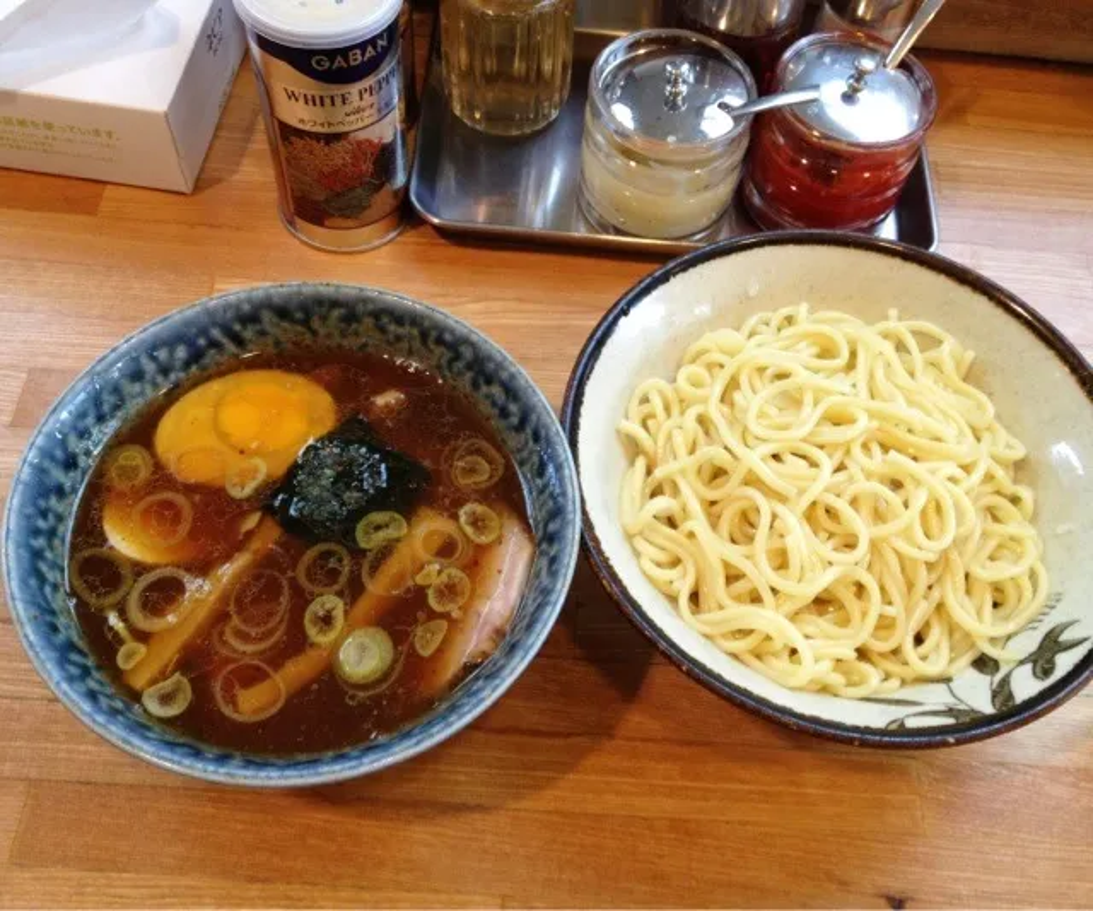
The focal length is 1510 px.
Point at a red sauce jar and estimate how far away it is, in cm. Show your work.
Position in the image: (839, 135)
Edge pixels: (777, 226), (907, 57)
Size in pixels = sqrt((907 - 777)^2 + (226 - 57)^2) = 213 px
True size ≈ 9.1 cm
Distance = focal length * true size / size in pixels = 1510 * 9.1 / 213 = 64.5 cm
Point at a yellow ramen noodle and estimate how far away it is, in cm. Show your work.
Position in the image: (834, 501)
Edge pixels: (636, 392), (1035, 614)
Size in pixels = sqrt((1035 - 636)^2 + (614 - 392)^2) = 457 px
True size ≈ 17.4 cm
Distance = focal length * true size / size in pixels = 1510 * 17.4 / 457 = 57.5 cm
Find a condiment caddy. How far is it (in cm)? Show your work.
Position in the image: (554, 163)
Edge pixels: (420, 158), (928, 173)
Size in pixels = sqrt((928 - 420)^2 + (173 - 158)^2) = 508 px
True size ≈ 23.0 cm
Distance = focal length * true size / size in pixels = 1510 * 23.0 / 508 = 68.4 cm
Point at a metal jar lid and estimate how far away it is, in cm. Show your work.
Position in the image: (670, 89)
Edge pixels: (591, 81), (752, 98)
Size in pixels = sqrt((752 - 591)^2 + (98 - 81)^2) = 162 px
True size ≈ 6.9 cm
Distance = focal length * true size / size in pixels = 1510 * 6.9 / 162 = 64.3 cm
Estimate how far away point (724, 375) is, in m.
0.600
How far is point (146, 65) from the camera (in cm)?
64.4
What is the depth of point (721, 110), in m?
0.639
